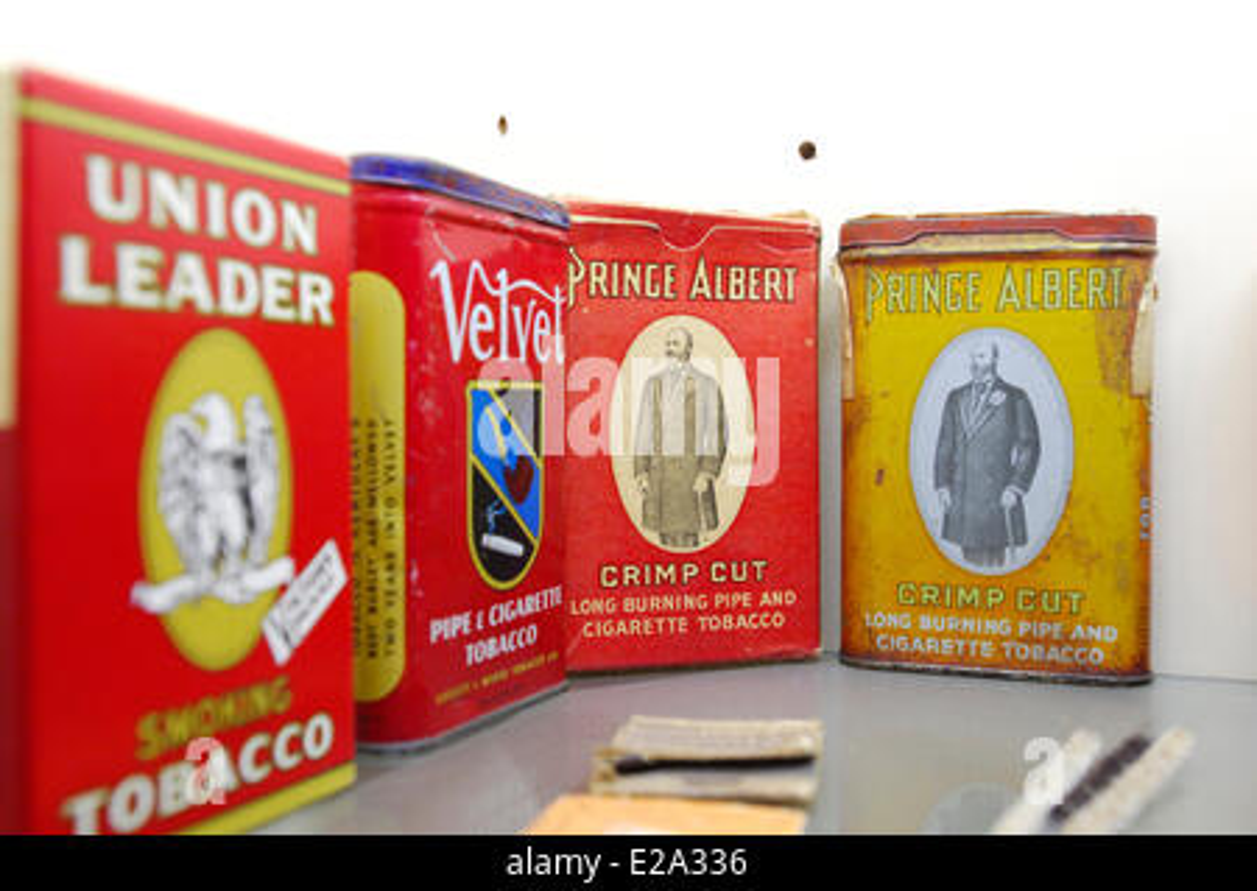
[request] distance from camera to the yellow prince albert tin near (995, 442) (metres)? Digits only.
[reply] 0.470
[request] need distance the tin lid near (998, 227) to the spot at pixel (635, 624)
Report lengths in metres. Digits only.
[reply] 0.132
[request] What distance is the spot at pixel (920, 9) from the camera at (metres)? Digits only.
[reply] 0.496
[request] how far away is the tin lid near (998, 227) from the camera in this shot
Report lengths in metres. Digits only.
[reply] 0.470
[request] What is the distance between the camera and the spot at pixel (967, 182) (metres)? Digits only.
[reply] 0.494
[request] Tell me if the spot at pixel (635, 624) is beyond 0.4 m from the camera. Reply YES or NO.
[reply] YES
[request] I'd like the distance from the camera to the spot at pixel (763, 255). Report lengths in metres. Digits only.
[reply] 0.486
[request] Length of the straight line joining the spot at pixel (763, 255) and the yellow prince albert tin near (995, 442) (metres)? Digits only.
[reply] 0.074
